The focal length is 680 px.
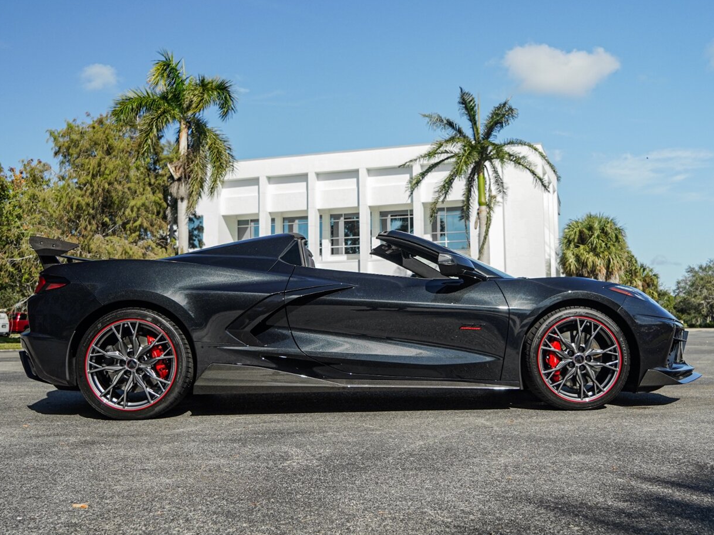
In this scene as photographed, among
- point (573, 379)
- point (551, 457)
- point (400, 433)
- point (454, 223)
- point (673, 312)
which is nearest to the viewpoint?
point (551, 457)

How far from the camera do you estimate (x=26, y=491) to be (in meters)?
2.79

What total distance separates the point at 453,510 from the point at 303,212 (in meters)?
42.5

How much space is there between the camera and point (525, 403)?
508 centimetres

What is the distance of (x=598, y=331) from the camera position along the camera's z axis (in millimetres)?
4701

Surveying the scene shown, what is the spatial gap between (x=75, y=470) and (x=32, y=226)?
88.9ft

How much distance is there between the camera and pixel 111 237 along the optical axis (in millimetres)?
28218

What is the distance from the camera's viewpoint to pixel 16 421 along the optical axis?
4503 millimetres

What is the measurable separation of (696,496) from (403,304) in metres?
2.34

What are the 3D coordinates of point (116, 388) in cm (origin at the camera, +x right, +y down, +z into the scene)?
(-162, 82, 456)

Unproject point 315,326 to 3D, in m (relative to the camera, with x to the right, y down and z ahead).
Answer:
(-0.28, 0.40, 4.60)

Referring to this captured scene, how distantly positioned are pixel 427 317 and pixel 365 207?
123 feet

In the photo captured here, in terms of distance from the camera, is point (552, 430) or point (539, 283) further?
point (539, 283)

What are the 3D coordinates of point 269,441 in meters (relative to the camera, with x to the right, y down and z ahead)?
(-0.49, 0.97, 3.78)

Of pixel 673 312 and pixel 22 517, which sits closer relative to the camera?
pixel 22 517

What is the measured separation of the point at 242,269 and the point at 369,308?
93cm

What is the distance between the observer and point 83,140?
97.0ft

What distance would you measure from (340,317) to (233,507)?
218 cm

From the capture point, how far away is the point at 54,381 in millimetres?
4591

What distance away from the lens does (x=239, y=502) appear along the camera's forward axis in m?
2.60

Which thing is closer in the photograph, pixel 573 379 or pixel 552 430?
pixel 552 430

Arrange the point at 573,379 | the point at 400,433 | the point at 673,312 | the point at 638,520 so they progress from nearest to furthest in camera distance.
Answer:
the point at 638,520 → the point at 400,433 → the point at 573,379 → the point at 673,312

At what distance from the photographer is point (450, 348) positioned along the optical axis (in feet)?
15.1
